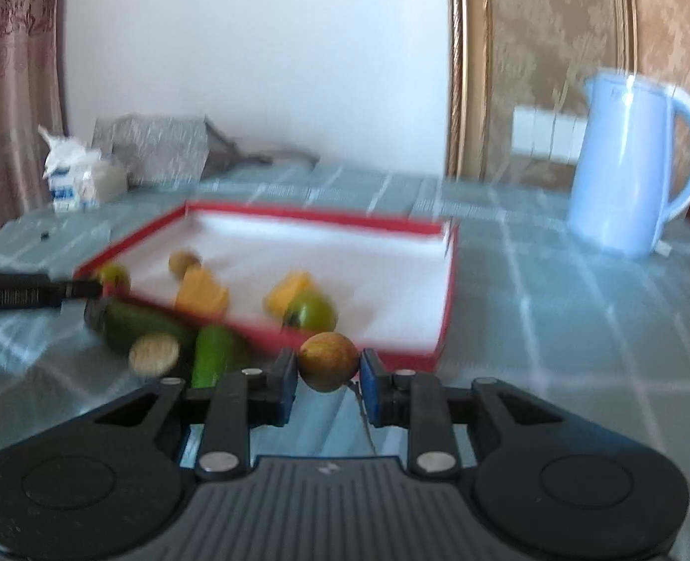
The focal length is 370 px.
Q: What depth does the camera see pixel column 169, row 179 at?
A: approximately 60.0 cm
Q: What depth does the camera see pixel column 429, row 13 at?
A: approximately 62.7 cm
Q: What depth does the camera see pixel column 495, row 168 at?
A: approximately 67.8 cm
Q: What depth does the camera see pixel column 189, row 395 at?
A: approximately 8.6 cm
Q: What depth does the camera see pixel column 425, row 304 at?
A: approximately 29.1 cm
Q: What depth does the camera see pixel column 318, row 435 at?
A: approximately 18.9 cm
